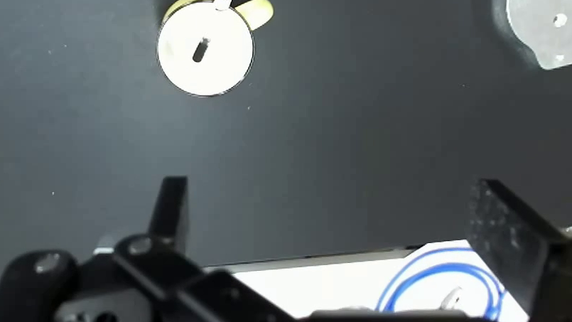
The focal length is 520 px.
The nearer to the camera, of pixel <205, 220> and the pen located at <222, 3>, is the pen located at <222, 3>.
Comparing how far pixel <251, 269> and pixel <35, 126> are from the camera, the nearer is pixel <35, 126>.
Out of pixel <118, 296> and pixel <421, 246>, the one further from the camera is pixel <421, 246>.
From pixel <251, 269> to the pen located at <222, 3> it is 16 inches.
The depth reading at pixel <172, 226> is 5 inches.
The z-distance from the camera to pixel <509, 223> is 6 inches.
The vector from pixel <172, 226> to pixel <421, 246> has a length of 28 inches.
